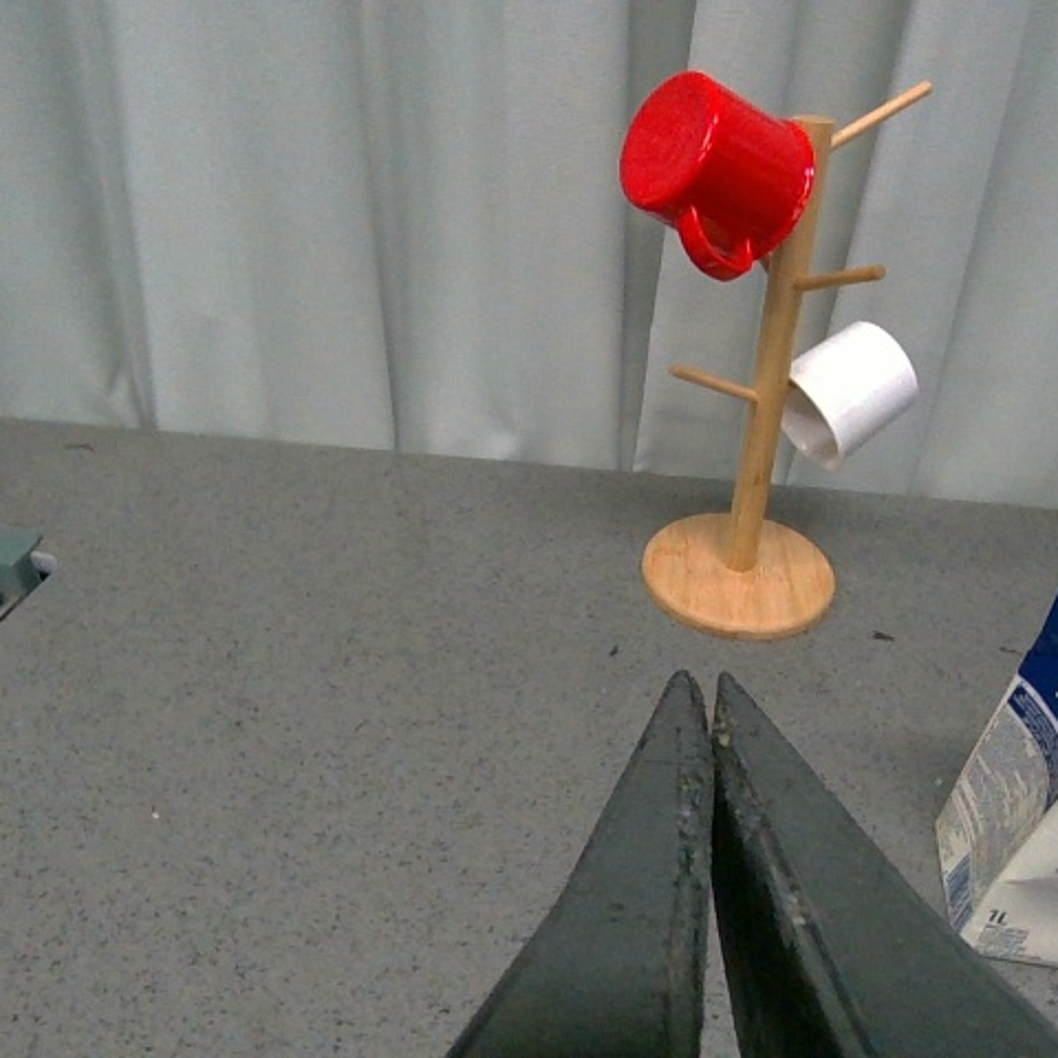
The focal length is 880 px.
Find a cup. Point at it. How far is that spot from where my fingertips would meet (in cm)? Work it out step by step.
Where the fingertips would meet: pixel (699, 703), depth ~ 10.2 cm
Cup: pixel (726, 170), depth ~ 40.2 cm
Forward = object depth - fingertip depth = 40.2 - 10.2 = 30.0 cm
Right of the fingertips ~ 4.3 cm
Down from the fingertips ~ -18.9 cm
Straight-line distance = sqrt(forward**2 + right**2 + down**2) = sqrt(30.0**2 + 4.3**2 + (-18.9)**2) = 35.7 cm
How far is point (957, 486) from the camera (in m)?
0.724
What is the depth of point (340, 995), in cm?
35.2
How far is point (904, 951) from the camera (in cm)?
6.1
